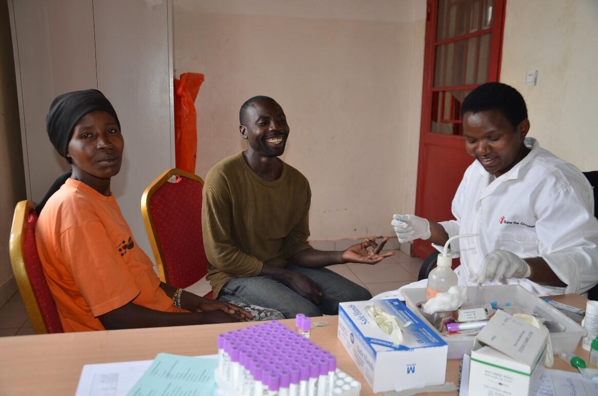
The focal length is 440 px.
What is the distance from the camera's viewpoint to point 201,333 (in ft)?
3.68

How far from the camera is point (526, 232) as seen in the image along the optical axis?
1601 millimetres

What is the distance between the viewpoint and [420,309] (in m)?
1.11

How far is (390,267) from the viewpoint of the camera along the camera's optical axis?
3873mm

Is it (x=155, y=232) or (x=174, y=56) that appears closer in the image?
(x=155, y=232)

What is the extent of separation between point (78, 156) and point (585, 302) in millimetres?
1647

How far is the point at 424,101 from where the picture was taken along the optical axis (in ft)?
12.7

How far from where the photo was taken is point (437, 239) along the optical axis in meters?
1.90

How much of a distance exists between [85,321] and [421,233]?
1.27m

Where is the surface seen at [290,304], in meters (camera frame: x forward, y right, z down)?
(1.70, -0.03, 0.41)

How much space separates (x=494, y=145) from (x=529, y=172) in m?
0.16

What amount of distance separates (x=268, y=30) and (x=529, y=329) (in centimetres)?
336

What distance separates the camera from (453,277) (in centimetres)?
113

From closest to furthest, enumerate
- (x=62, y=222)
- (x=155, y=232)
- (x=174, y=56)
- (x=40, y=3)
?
1. (x=62, y=222)
2. (x=155, y=232)
3. (x=40, y=3)
4. (x=174, y=56)

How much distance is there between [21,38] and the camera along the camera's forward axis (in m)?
2.93

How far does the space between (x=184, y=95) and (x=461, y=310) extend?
2.79 m

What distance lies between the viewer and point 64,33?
2988 mm

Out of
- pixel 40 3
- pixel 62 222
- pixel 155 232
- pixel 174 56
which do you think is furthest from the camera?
pixel 174 56

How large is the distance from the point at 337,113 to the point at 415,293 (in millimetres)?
2967

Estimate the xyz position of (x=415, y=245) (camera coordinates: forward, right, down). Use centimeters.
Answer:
(409, 107, 44)

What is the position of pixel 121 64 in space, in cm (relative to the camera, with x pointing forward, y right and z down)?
(311, -124, -93)

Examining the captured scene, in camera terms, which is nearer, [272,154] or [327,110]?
[272,154]

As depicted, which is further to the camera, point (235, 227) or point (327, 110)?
point (327, 110)
